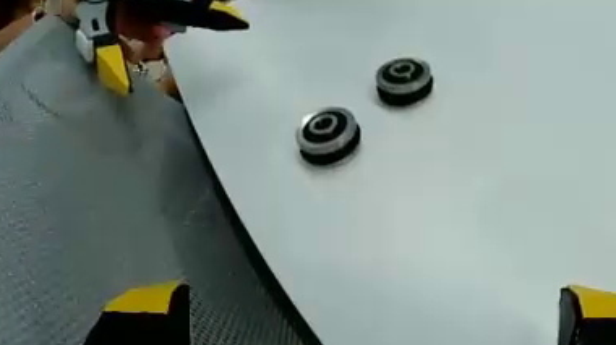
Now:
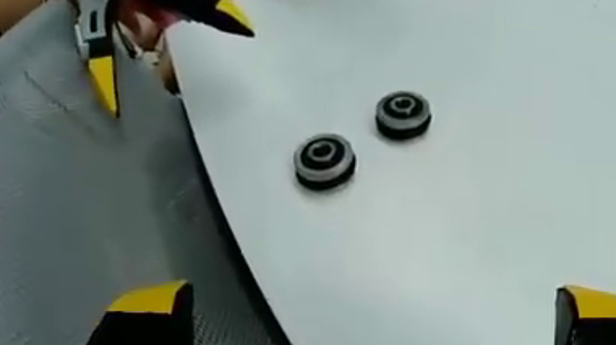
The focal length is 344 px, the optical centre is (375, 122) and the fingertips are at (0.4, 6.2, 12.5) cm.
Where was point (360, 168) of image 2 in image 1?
[365, 139]
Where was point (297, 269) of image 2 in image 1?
[306, 248]
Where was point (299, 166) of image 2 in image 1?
[301, 141]
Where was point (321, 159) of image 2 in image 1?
[323, 132]
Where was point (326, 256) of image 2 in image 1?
[337, 231]
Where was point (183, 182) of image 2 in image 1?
[197, 195]
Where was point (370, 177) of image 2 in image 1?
[375, 147]
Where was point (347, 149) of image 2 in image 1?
[350, 120]
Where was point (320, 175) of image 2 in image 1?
[323, 148]
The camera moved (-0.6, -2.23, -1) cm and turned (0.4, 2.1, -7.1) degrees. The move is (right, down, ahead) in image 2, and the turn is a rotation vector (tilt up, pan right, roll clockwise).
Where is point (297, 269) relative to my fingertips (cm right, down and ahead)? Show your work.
Same point in image 1: (306, 248)
Lens distortion: too large to triangulate
Estimated depth: about 18.9 cm
Right of the camera: about -4.7 cm
Down from the camera: about 8.8 cm
Offset = (right, down, depth) - fingertips = (-4.7, 8.8, 18.9) - (0.4, 6.2, 12.5) = (-5.1, 2.6, 6.4) cm
Between the fingers? no
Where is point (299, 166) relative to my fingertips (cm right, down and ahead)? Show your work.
Same point in image 1: (301, 141)
Lens distortion: small
With the camera's turn undone = (301, 141) rotated by (-0.4, -2.1, 7.1) degrees = (286, 133)
Parallax in y = 133 - 166 = -33 px
Pixels from centre = 133 - 122 = 11 px
Depth = (focal length * move down - pixels from centre * move ahead) / parallax = (344 * (-2.23) - 11 * (-1)) / (-33) = (-767.12 - (-11)) / (-33) = -756.12 / (-33) = 22.9 cm
Right of the camera: about -5.2 cm
Down from the camera: about 3.0 cm
Offset = (right, down, depth) - fingertips = (-5.2, 3.0, 22.9) - (0.4, 6.2, 12.5) = (-5.6, -3.2, 10.4) cm
Between the fingers? no
